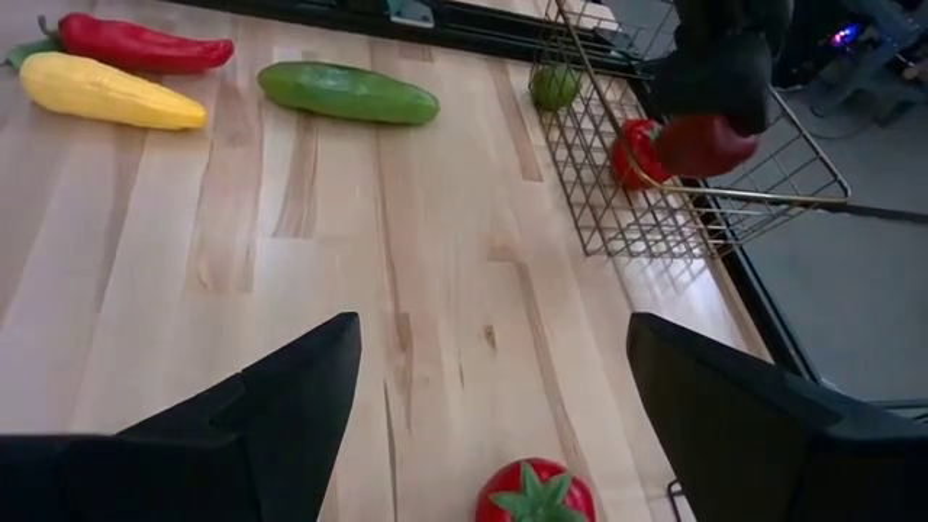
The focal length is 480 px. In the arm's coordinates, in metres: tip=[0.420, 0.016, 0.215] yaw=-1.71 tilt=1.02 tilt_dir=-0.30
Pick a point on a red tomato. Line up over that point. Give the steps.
Red tomato: at (537, 495)
Spot straight below the gripper: (386, 503)
Gap right in the picture ≈ 0.073 m
Gap up in the picture ≈ -0.002 m
Picture right, in the arm's axes = (cos(yaw), sin(yaw)) = (cos(-1.71), sin(-1.71)) = (-0.139, -0.990)
Picture up, in the arm's axes = (-sin(yaw), cos(yaw)) = (0.990, -0.139)
Move = gap right × picture right + gap up × picture up = 0.073 × (-0.139, -0.990) + (-0.002) × (0.990, -0.139) = (-0.012, -0.072) m
Target = tip + move = (0.420, 0.016) + (-0.012, -0.072) = (0.408, -0.056) m
Distance to move = √((-0.012)² + (-0.072)²) = 0.073 m
Lined up to begin with (within 0.02 m)? 0.073 ≥ 0.02, so no
